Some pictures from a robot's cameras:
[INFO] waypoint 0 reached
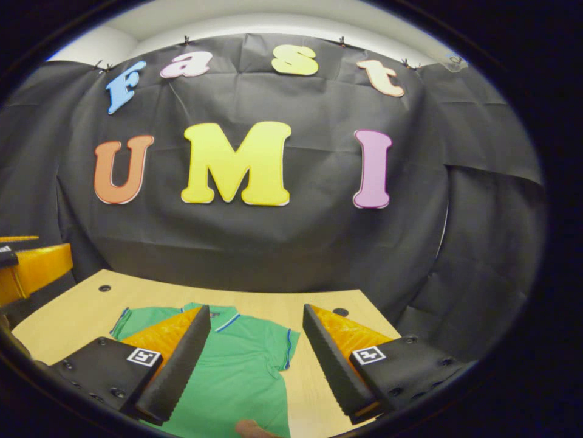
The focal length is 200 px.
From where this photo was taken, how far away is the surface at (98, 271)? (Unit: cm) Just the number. 49.2
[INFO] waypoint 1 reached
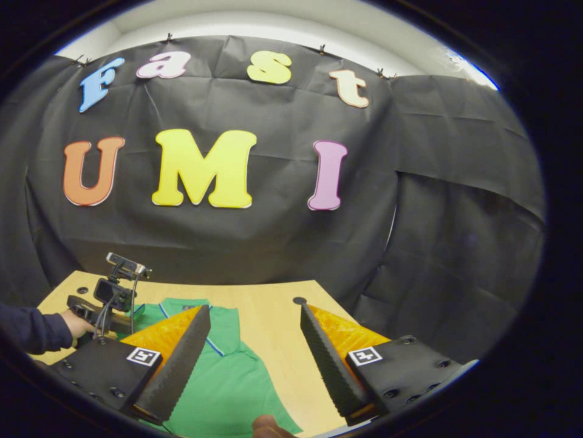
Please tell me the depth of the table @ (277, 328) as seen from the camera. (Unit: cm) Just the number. 50.1
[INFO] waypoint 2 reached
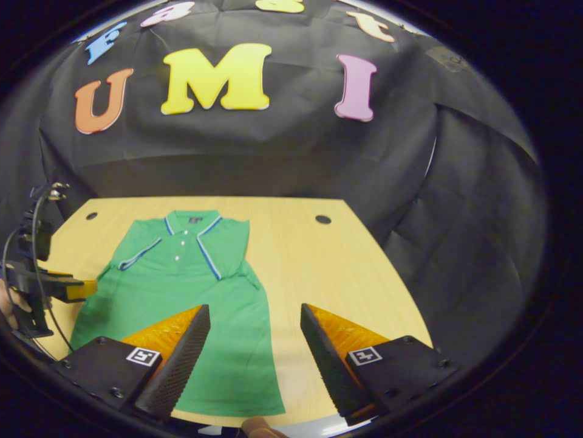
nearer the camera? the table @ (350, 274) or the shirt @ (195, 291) shirt
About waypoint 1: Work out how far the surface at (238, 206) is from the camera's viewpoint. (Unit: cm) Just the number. 65.8
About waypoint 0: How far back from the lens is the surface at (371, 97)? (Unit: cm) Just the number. 61.9
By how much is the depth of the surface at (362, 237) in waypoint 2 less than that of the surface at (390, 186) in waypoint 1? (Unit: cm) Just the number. 29.7
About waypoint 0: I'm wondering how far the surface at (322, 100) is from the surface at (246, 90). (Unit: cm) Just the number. 28.7
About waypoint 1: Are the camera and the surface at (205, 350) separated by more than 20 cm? Yep
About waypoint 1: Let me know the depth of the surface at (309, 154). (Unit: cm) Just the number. 72.6
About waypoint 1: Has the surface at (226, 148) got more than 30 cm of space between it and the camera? Yep
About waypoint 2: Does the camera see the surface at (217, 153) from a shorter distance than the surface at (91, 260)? Nope
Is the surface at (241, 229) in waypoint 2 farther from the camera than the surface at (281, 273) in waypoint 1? Nope
